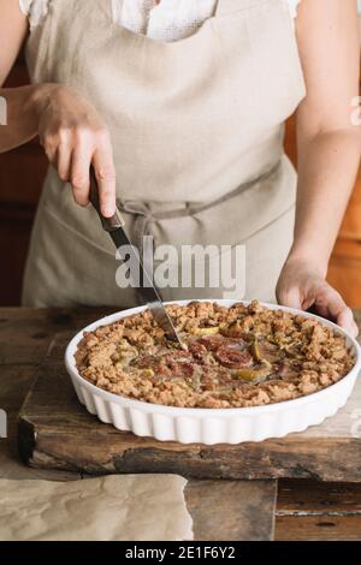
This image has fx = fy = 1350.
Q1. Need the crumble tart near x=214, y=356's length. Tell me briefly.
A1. It comes to about 0.26 metres.

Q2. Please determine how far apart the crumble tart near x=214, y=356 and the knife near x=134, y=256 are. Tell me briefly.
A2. ~0.13 metres

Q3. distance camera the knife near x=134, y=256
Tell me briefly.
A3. It's about 1.33 metres away.

